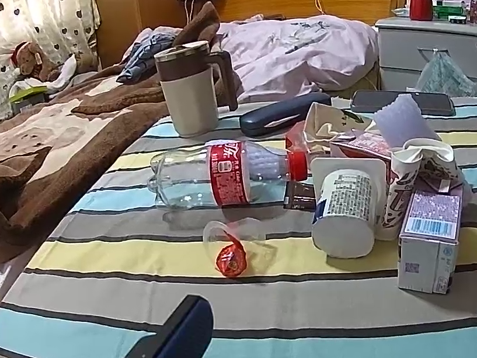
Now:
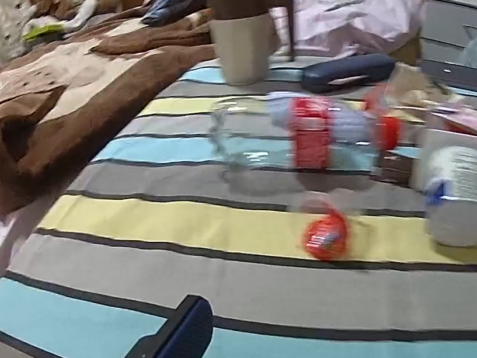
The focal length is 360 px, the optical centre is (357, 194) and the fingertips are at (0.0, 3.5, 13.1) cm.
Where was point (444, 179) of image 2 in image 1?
[324, 199]
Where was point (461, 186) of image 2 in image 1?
[337, 203]
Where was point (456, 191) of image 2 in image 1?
[332, 208]
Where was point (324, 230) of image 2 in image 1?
[232, 253]
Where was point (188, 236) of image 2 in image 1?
[134, 266]
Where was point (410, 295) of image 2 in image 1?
[295, 301]
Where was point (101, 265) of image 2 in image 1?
[72, 292]
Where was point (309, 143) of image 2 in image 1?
[224, 183]
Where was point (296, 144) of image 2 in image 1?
[214, 185]
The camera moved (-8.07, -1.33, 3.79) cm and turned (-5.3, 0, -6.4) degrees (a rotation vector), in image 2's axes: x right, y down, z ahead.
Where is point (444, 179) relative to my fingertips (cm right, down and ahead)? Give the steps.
Match in image 1: (324, 199)
Lens distortion: small
Without the rotation = (324, 199) rotated by (5.3, 0, 6.4) degrees = (325, 162)
Disparity in x = 325 - 444 = -119 px
Pixels from centre = 325 - 357 = -32 px
Depth = (focal length * move right - pixels from centre * move ahead) / disparity = (360 * (-8.07) - (-32) * 3.79) / (-119) = (-2905.2 - (-121.28)) / (-119) = -2783.92 / (-119) = 23.4 cm
Right of the camera = (x - centre x) * depth / focal length = (444 - 357) * 23.4 / 360 = 5.7 cm
Down from the camera = (y - centre y) * depth / focal length = (179 - 194) * 23.4 / 360 = -1.0 cm
Offset = (right, down, depth) - fingertips = (5.7, -1.0, 23.4) - (0.0, 3.5, 13.1) = (5.7, -4.5, 10.3) cm
Would closing now pinch that exact spot? no
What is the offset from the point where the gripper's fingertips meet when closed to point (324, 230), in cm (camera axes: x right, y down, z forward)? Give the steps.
Match in image 1: (232, 253)
Lens distortion: too large to triangulate
Depth ~ 22.2 cm
Right of the camera = (x - centre x) * depth / focal length = (324 - 357) * 22.2 / 360 = -2.0 cm
Down from the camera = (y - centre y) * depth / focal length = (230 - 194) * 22.2 / 360 = 2.2 cm
Offset = (right, down, depth) - fingertips = (-2.0, 2.2, 22.2) - (0.0, 3.5, 13.1) = (-2.0, -1.3, 9.1) cm
Would closing now pinch that exact spot? no
